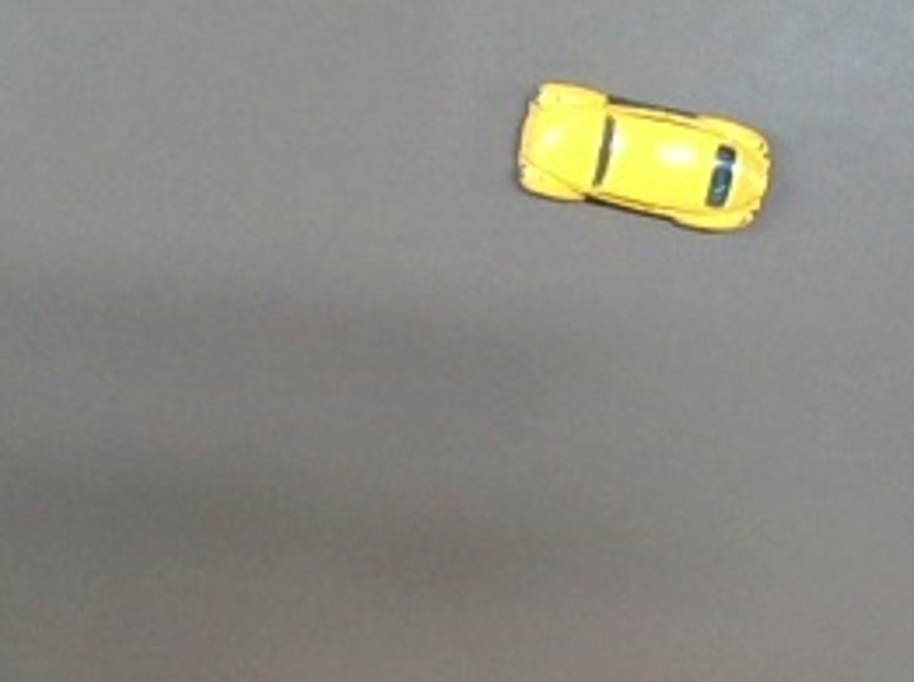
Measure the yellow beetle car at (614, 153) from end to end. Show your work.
Real span ≈ 10.5 cm
Endpoints: (519, 132), (769, 188)
Apparent span = √((769 − 519)² + (188 − 132)²) = 256 px
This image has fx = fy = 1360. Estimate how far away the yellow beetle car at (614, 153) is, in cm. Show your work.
Depth = focal length × real span ÷ apparent span = 1360 × 10.5 ÷ 256 = 55.8 cm
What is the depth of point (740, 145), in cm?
55.2
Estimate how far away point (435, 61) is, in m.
0.580
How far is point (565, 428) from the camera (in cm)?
61.0
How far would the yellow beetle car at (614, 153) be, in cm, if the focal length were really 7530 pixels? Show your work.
Depth = focal length × real span ÷ apparent span = 7530 × 10.5 ÷ 256 = 308.8 cm
